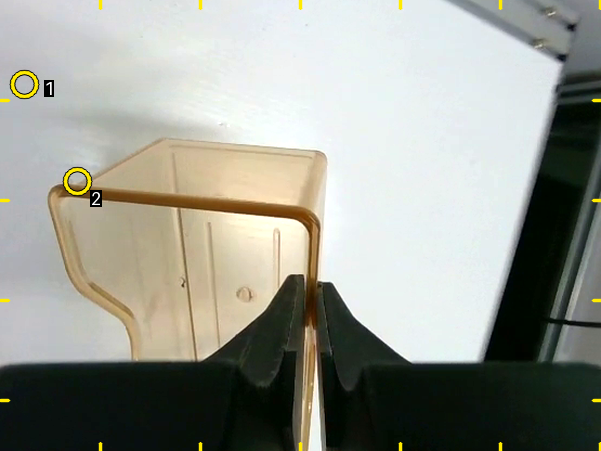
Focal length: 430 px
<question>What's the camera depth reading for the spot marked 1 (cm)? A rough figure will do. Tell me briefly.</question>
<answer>I'd say 24 centimeters.</answer>
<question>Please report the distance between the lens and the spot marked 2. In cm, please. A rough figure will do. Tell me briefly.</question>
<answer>It's about 25 centimeters away.</answer>
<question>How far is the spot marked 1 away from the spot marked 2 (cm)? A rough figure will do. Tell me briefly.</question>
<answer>Somewhere around 6 centimeters.</answer>
